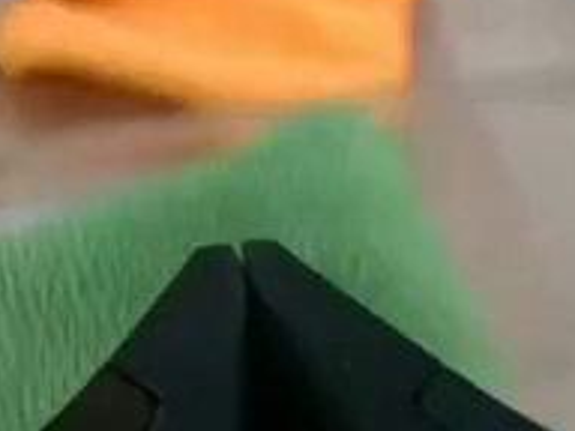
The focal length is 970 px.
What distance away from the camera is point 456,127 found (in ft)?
0.959

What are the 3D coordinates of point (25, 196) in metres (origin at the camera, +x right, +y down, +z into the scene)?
(-0.073, -0.005, 0.264)

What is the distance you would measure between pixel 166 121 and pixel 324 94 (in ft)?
0.160

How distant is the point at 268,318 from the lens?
0.088 m

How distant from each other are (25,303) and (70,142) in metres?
0.159

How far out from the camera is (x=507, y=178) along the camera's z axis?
0.917 ft

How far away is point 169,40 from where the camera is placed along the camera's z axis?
27.8cm

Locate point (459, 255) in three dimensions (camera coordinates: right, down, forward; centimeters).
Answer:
(4.3, 1.0, 26.0)

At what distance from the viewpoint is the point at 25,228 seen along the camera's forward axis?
0.130 metres

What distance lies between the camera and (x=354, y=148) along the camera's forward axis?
141 millimetres

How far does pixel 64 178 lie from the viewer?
0.269 m

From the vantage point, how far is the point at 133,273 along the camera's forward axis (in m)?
0.130

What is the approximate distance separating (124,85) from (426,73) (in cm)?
9.6

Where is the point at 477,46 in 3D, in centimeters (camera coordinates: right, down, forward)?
(5.9, -5.4, 31.7)

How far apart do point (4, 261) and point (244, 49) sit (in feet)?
0.534

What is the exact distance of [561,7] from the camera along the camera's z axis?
0.334 m
